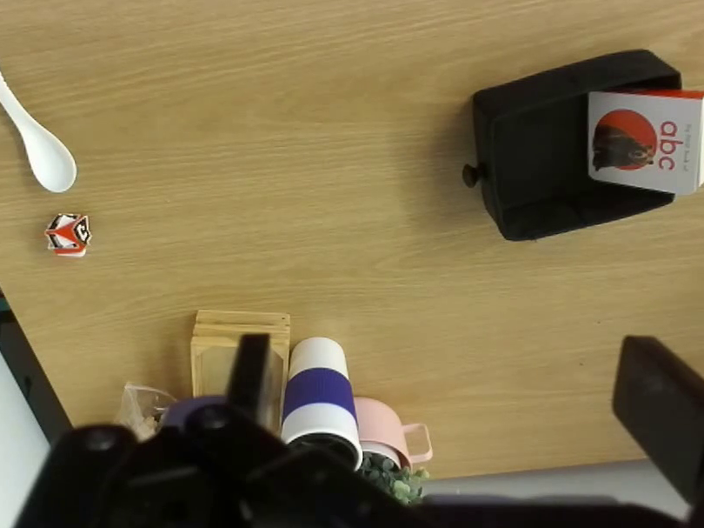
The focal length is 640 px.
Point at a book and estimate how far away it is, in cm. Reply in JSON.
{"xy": [647, 123], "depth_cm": 57.8}
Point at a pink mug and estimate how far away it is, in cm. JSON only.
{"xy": [381, 428], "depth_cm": 83.3}
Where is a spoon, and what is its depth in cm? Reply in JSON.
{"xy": [49, 157], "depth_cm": 64.3}
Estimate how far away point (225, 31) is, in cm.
58.4
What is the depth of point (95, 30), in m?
0.582
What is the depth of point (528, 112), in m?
0.628
